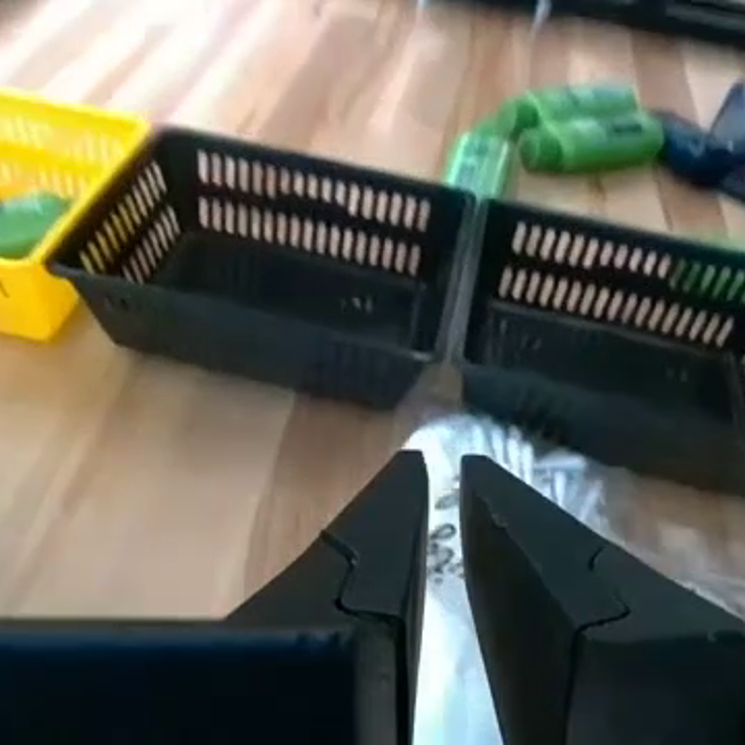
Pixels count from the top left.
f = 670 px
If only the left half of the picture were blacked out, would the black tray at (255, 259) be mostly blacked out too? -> yes
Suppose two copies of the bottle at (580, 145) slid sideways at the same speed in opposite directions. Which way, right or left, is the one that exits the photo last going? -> left
